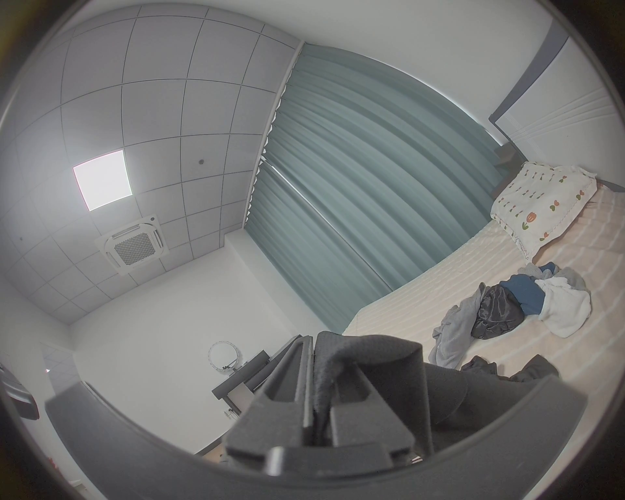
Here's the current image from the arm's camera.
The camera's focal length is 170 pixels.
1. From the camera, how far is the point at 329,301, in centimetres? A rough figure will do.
The camera is 259 cm from the point at 329,301.
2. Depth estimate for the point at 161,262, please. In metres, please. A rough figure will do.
Roughly 2.31 m from the viewpoint.
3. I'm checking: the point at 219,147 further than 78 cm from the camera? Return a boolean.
True
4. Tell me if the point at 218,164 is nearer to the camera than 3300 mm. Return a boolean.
True
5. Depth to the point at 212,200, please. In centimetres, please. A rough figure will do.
I'd estimate 230 cm.
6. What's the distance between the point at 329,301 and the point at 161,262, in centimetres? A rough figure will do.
My estimate is 297 cm.
